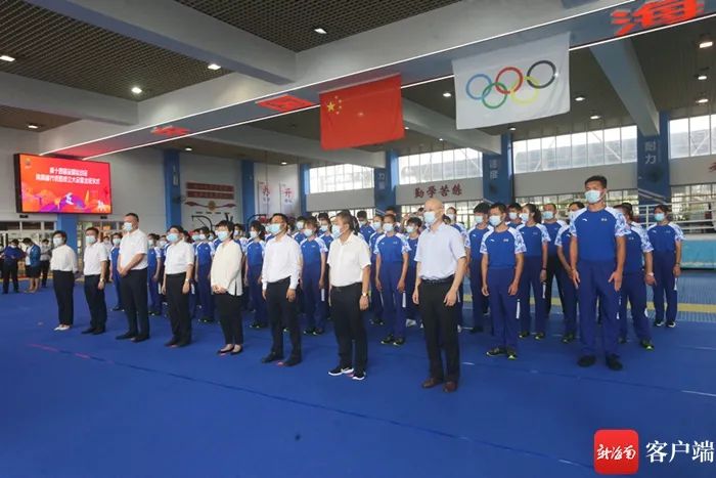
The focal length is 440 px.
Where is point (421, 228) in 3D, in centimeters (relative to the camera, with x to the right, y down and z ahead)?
(91, -15, 635)

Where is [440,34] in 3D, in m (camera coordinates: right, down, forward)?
(1.17, -2.91, 6.32)

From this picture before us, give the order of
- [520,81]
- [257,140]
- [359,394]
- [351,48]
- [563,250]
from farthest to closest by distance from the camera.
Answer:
[257,140] > [351,48] > [520,81] > [563,250] > [359,394]

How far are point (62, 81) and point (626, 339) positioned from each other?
36.1 ft

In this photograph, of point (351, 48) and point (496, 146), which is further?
point (496, 146)

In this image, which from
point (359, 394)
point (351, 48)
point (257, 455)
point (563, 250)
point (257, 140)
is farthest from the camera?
point (257, 140)

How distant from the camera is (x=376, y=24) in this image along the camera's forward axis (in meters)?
6.79

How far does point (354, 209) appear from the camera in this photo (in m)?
23.2

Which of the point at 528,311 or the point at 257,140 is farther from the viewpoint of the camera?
the point at 257,140

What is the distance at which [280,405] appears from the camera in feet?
11.4

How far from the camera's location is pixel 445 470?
2.50 meters

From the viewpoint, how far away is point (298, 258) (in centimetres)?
461

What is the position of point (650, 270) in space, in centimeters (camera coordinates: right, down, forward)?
(301, 33, 459)

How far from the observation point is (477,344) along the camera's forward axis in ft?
16.8

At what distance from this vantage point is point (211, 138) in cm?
1371

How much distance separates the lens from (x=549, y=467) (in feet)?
8.15

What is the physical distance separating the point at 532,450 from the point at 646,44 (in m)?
9.60

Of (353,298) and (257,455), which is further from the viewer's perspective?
(353,298)

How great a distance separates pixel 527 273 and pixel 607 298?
3.91ft

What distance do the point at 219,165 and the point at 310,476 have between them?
20318mm

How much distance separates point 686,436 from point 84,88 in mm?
11533

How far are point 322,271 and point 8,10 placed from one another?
226 inches

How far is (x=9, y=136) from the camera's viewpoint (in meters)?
14.3
